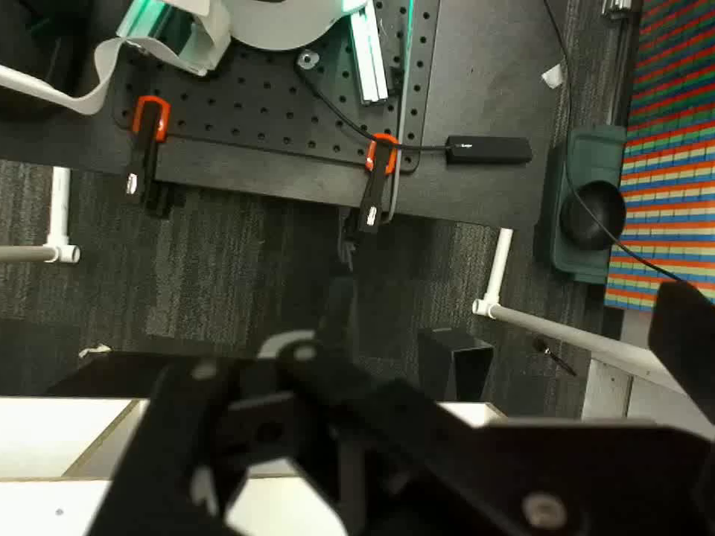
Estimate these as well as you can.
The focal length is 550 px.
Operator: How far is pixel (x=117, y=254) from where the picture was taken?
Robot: Roughly 57.0 in from the viewpoint.
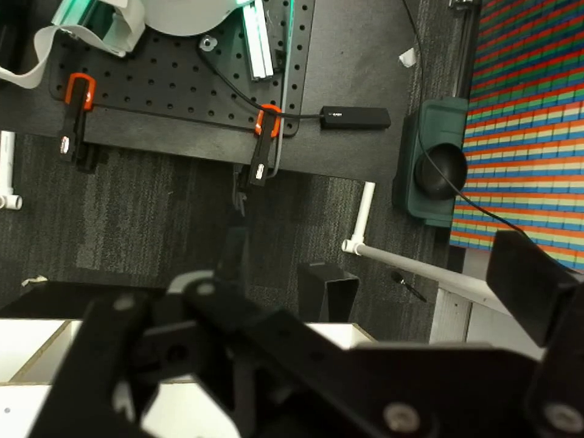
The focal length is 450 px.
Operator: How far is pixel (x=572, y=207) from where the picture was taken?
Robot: Roughly 46.1 in from the viewpoint.
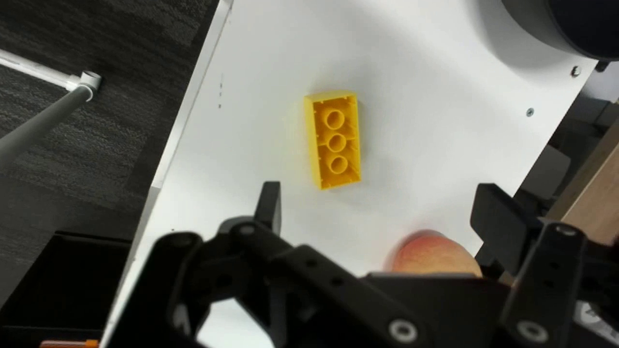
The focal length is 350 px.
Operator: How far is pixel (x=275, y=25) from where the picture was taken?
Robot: Roughly 8.7 in from the viewpoint.
